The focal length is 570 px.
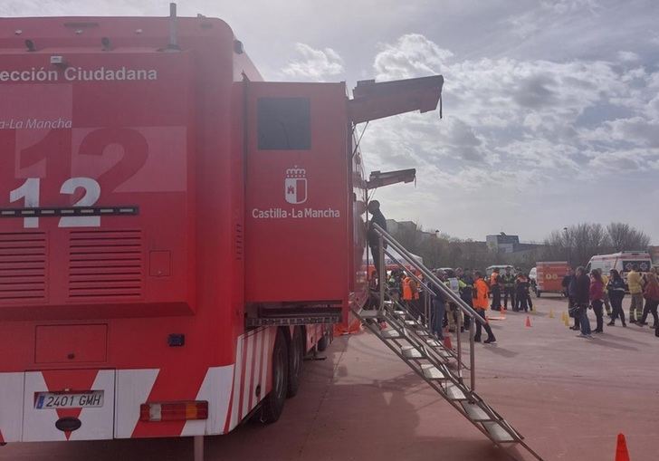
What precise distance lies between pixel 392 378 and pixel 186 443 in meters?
4.44

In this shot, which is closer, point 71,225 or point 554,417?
point 71,225

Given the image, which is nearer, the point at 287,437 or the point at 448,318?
the point at 287,437

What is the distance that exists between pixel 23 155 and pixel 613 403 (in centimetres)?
762

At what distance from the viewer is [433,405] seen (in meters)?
7.84

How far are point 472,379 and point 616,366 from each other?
573cm

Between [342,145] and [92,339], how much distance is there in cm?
269

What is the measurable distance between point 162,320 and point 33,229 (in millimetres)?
1197

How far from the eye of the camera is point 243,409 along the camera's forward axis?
16.6ft

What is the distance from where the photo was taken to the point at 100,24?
478 centimetres

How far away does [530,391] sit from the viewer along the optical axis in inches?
334

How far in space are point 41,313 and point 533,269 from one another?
36.9 m

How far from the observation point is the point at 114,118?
4527 mm

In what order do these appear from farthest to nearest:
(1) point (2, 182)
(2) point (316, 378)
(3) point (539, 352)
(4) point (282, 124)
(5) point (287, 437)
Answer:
(3) point (539, 352)
(2) point (316, 378)
(5) point (287, 437)
(4) point (282, 124)
(1) point (2, 182)

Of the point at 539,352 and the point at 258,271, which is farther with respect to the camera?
the point at 539,352

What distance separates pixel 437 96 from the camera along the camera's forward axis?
6.41 metres

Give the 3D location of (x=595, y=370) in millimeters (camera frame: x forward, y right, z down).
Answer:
(10000, 4690, 2477)

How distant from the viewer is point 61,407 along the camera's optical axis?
14.7 ft

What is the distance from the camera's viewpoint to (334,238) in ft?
16.8

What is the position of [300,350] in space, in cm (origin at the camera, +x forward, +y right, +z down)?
(839, -42, 178)

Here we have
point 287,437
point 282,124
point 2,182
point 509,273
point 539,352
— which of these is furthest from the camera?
point 509,273

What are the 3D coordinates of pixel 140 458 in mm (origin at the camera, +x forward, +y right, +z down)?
(5766, -1921, 2322)

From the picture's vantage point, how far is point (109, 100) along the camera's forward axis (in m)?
4.55
